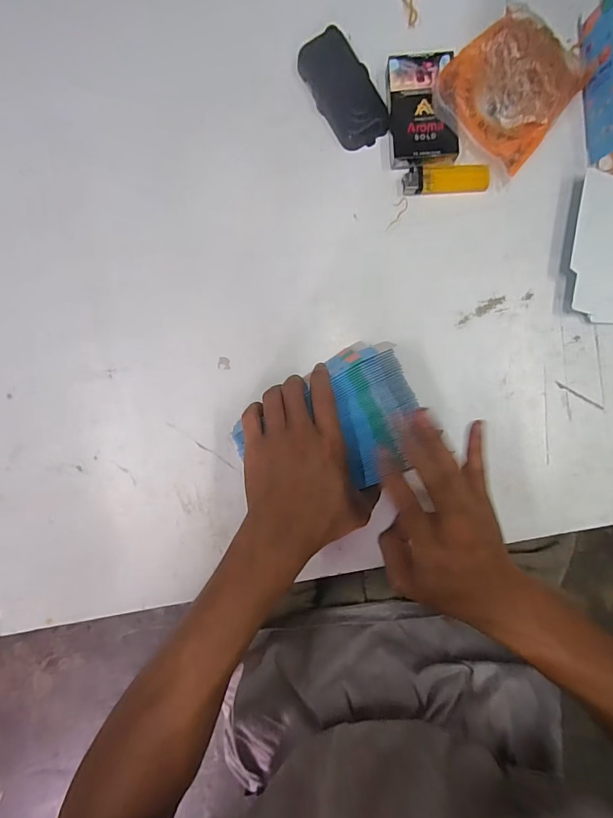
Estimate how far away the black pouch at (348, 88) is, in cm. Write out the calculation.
Edge pixels: (309, 41), (375, 142)
True size ≈ 11.8 cm
Apparent size = √((375 - 309)² + (142 - 41)²) = 121 px
Focal length ≈ 400 px
Distance = focal length · true size / apparent size = 400 · 11.8 / 121 = 39.0 cm
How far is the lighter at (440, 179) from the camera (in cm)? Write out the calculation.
Edge pixels: (401, 180), (490, 178)
True size ≈ 8.7 cm
Apparent size = √((490 - 401)² + (180 - 178)²) = 89 px
Distance = focal length · true size / apparent size = 400 · 8.7 / 89 = 39.1 cm
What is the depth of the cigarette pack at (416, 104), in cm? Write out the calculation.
Edge pixels: (416, 54), (424, 163)
True size ≈ 10.5 cm
Apparent size = √((424 - 416)² + (163 - 54)²) = 109 px
Distance = focal length · true size / apparent size = 400 · 10.5 / 109 = 38.5 cm
